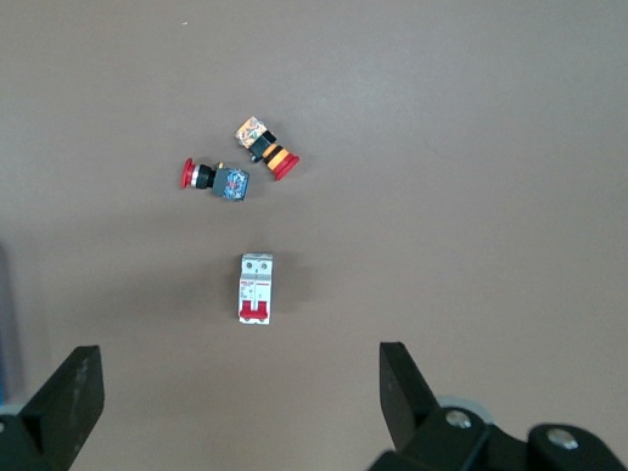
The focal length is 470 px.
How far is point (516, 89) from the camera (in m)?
0.56
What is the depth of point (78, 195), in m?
0.59
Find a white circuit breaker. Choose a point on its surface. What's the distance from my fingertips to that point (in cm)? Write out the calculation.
Where the fingertips would meet: pixel (240, 352), depth ≈ 16.4 cm
White circuit breaker: pixel (257, 264), depth ≈ 54.8 cm
Ahead = object depth − fingertip depth = 54.8 − 16.4 = 38.4 cm
Right of the fingertips ≈ -0.6 cm
Down from the fingertips ≈ 3.8 cm
Distance = √(ahead² + right² + down²) = √(38.4² + (-0.6)² + 3.8²) = 38.6 cm
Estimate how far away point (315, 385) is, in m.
0.60
